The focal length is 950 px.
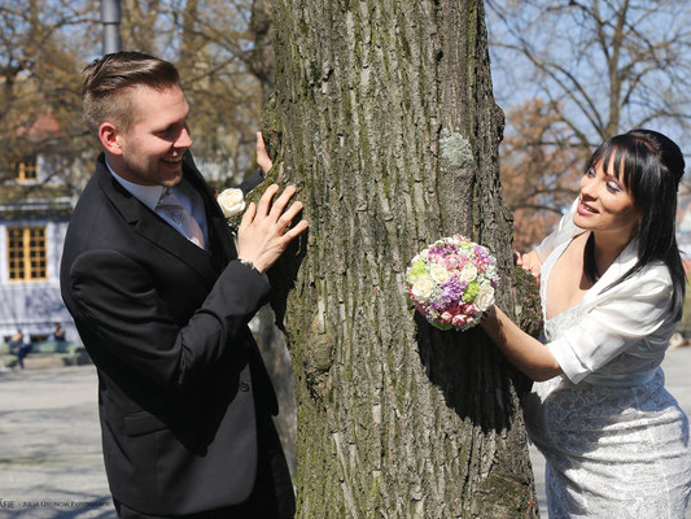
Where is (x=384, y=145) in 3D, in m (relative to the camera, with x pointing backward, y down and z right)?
(-2.68, -0.32, 0.11)

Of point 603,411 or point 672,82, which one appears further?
point 672,82

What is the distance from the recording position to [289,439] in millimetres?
8765

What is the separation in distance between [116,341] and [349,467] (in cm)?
77

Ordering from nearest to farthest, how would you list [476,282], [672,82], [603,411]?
1. [476,282]
2. [603,411]
3. [672,82]

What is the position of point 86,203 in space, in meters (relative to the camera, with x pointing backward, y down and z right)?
(-2.75, -0.16, -0.75)

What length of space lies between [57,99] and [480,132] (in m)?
15.2

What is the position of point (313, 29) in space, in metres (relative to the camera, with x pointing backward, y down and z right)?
(-2.76, -0.67, -0.09)

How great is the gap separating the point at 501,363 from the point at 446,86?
0.82 meters

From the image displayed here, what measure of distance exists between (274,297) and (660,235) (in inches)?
47.5

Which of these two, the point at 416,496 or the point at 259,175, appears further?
the point at 259,175

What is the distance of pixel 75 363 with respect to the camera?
31463 mm

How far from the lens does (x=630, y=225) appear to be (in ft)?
9.74

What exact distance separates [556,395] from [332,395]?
2.62 ft

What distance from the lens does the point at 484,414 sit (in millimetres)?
2752

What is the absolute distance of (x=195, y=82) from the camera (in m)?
14.9

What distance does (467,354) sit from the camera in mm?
2721

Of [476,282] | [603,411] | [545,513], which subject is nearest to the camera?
[476,282]

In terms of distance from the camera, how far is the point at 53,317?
37492 millimetres

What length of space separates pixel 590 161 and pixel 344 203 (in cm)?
85

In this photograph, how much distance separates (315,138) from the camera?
9.11 ft

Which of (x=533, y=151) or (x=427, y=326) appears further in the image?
(x=533, y=151)

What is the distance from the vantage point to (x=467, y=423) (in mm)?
2721
